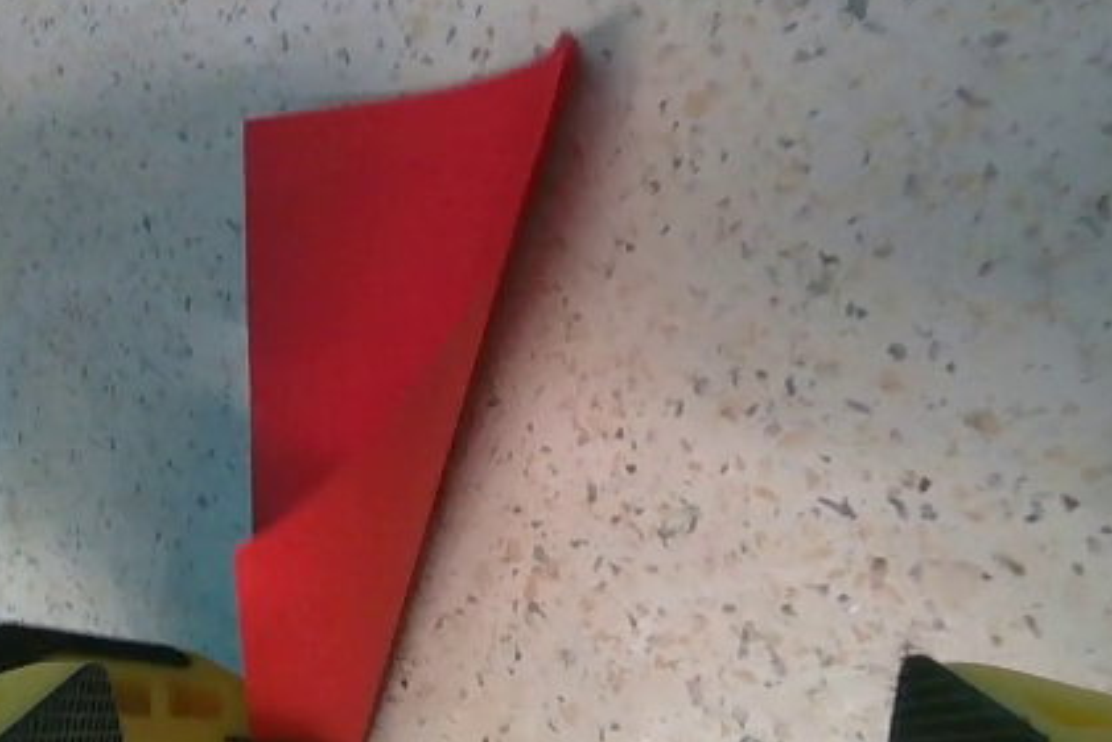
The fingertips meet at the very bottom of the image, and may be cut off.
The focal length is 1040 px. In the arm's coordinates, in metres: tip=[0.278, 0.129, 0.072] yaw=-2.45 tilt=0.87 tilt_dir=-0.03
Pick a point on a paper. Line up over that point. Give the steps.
Paper: at (386, 299)
Where the gripper would land: (828, 606)
Error right in the picture ~ -0.087 m
Error up in the picture ~ 0.049 m
Picture right, in the arm's axes = (cos(yaw), sin(yaw)) = (cos(-2.45), sin(-2.45)) = (-0.770, -0.638)
Picture up, in the arm's axes = (-sin(yaw), cos(yaw)) = (0.638, -0.770)
Move = error right * picture right + error up * picture up = -0.087 * (-0.770, -0.638) + 0.049 * (0.638, -0.770) = (0.098, 0.018) m
Goal = tip + move = (0.278, 0.129) + (0.098, 0.018) = (0.376, 0.147) m
Distance to move = sqrt(0.098**2 + 0.018**2) = 0.100 m
Lined up already (within 0.02 m)? 0.100 >= 0.02, so no
